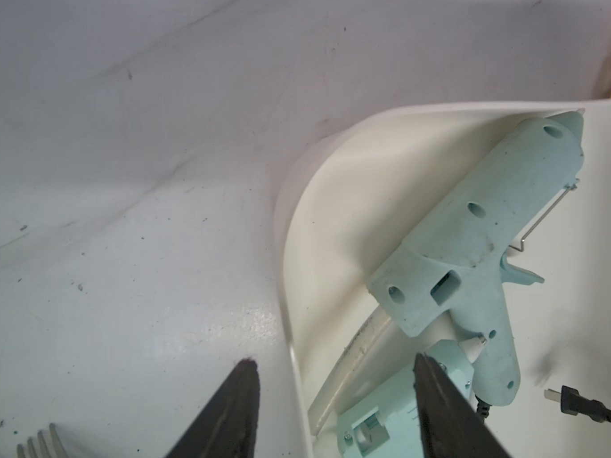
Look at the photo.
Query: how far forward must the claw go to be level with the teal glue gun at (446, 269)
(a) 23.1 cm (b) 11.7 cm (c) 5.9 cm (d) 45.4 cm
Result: (c)
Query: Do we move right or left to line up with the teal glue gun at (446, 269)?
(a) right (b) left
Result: (a)
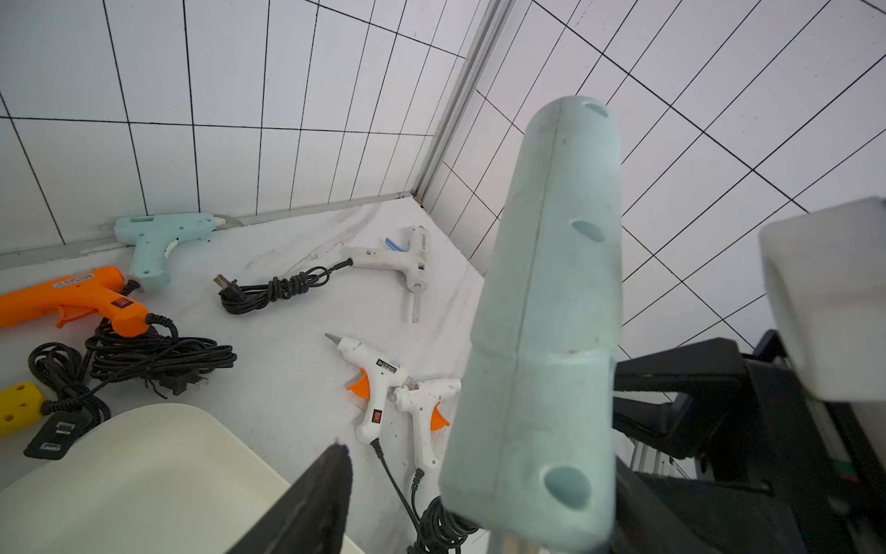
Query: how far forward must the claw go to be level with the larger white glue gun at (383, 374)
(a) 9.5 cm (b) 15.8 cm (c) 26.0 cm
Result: (c)
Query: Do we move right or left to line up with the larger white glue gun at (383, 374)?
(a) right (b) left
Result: (b)
